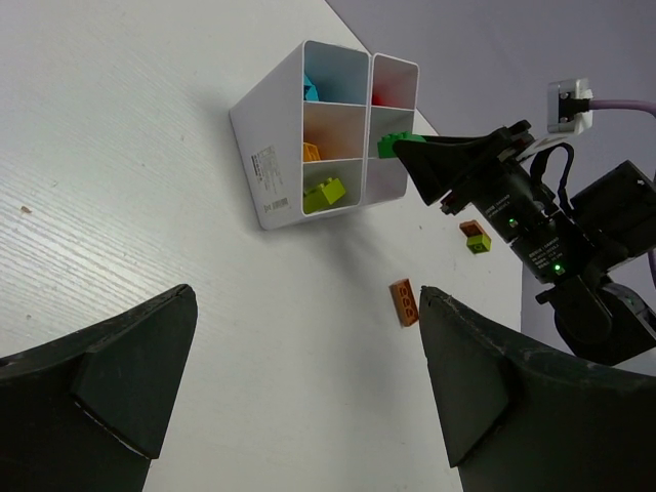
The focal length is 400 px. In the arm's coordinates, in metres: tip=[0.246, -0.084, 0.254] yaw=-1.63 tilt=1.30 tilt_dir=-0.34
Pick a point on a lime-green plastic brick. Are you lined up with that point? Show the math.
Lime-green plastic brick: at (331, 190)
Going straight down, the gripper lands at: (98, 335)
Error right in the image ~ 0.184 m
Error up in the image ~ 0.160 m
Image right, in the arm's axes = (cos(yaw), sin(yaw)) = (cos(-1.63), sin(-1.63)) = (-0.059, -0.998)
Image up, in the arm's axes = (-sin(yaw), cos(yaw)) = (0.998, -0.059)
Move = error right * image right + error up * image up = 0.184 * (-0.059, -0.998) + 0.160 * (0.998, -0.059) = (0.149, -0.193) m
Goal = tip + move = (0.246, -0.084) + (0.149, -0.193) = (0.395, -0.277) m
Distance to move = sqrt(0.149**2 + (-0.193)**2) = 0.244 m
Lined up (within 0.02 m)? 0.244 >= 0.02, so no
